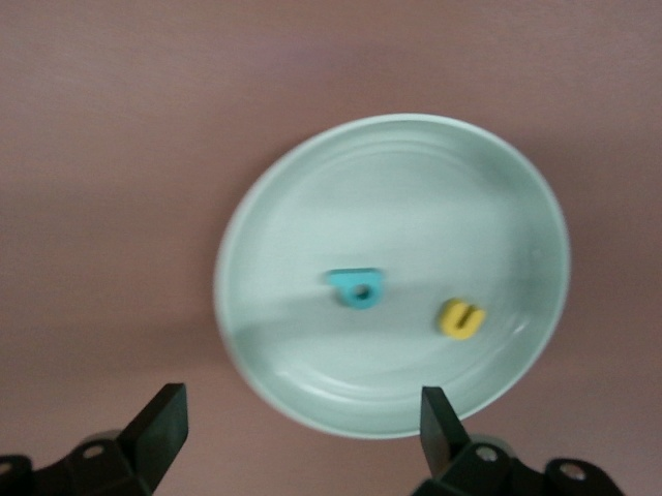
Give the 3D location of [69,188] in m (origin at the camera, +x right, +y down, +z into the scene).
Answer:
(-0.146, -0.034, 0.220)

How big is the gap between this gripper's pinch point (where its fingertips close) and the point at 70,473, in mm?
85

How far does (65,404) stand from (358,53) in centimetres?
28.7

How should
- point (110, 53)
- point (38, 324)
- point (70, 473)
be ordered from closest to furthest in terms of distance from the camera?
point (70, 473) → point (110, 53) → point (38, 324)

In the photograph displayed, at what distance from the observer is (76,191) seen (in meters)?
0.221

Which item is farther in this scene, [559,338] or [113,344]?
[559,338]

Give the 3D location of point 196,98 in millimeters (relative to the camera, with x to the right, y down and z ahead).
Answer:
(-73, -80, 210)

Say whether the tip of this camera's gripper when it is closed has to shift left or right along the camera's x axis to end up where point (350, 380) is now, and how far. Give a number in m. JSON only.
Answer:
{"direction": "right", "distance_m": 0.022}

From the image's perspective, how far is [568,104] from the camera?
225 mm

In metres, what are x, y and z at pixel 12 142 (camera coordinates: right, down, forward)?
(-0.170, -0.057, 0.210)

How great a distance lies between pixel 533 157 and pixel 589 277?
0.093m

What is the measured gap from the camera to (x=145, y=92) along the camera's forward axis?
0.207 m

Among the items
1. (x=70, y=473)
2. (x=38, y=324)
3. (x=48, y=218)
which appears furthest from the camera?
(x=38, y=324)

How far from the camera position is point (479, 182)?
225 mm

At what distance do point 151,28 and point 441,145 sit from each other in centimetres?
15.9

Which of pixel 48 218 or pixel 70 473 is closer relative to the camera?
pixel 70 473

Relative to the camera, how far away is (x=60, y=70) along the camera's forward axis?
201 millimetres

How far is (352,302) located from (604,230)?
0.167 meters

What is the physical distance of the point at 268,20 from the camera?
0.201 meters

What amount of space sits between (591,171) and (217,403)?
28.1cm

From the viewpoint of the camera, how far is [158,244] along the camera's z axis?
9.19 inches

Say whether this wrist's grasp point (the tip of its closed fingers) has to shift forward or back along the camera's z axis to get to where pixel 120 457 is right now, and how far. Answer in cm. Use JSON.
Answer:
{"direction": "back", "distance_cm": 5.8}

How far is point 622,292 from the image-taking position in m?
0.267

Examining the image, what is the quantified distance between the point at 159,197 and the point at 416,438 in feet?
0.796

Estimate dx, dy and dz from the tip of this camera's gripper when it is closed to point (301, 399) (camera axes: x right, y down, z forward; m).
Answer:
(-0.010, 0.036, 0.091)

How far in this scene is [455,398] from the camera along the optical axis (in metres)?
0.264
